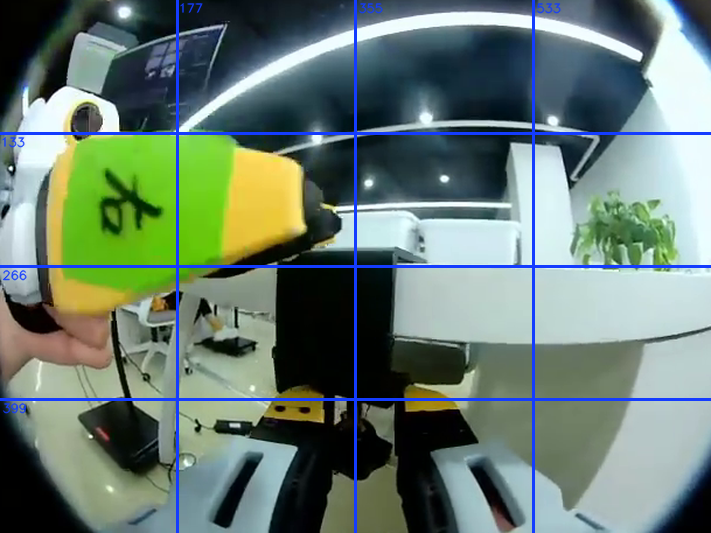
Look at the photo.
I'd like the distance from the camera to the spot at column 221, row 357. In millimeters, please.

1757 mm

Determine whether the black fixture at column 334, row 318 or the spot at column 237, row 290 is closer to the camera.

the black fixture at column 334, row 318

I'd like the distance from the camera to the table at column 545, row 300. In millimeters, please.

58 mm

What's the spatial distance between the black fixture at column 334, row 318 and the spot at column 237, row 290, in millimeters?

64 mm

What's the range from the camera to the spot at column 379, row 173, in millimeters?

4447 mm

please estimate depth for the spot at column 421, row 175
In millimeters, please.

4297 mm

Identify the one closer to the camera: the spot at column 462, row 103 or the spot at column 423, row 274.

the spot at column 423, row 274

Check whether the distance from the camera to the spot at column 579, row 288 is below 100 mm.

yes

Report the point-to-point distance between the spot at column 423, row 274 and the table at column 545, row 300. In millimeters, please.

41 mm

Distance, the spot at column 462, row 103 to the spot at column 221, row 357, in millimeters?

3728 mm

